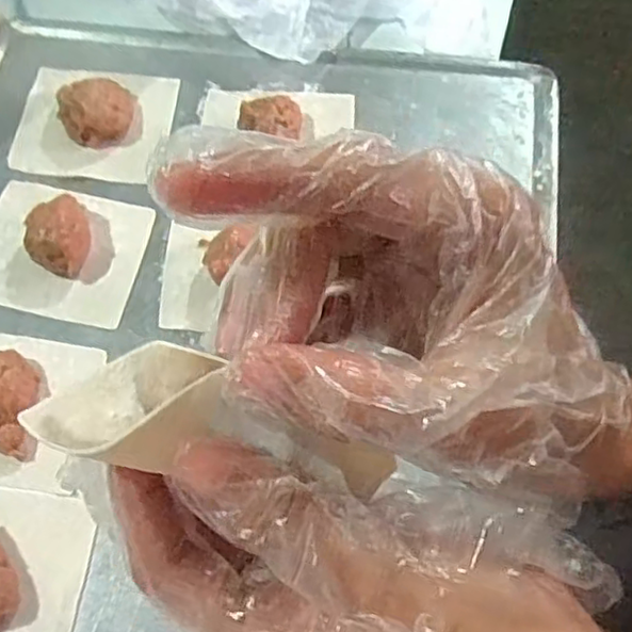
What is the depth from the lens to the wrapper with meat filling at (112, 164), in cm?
39.3
